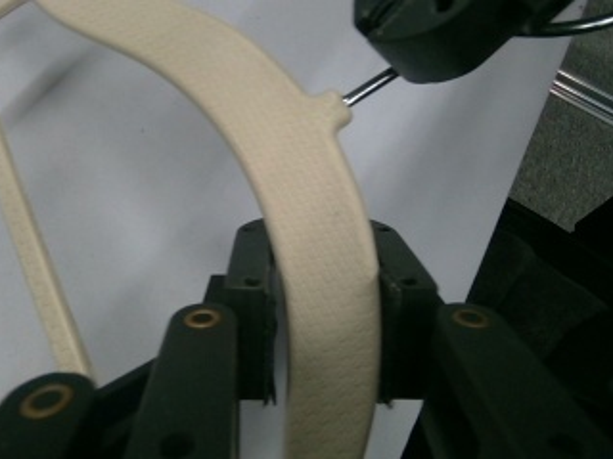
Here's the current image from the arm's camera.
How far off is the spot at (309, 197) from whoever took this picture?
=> 7.3 cm.
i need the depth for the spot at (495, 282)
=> 22.8 cm.
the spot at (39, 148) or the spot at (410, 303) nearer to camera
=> The spot at (410, 303).
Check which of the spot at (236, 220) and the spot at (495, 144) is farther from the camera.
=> The spot at (495, 144).
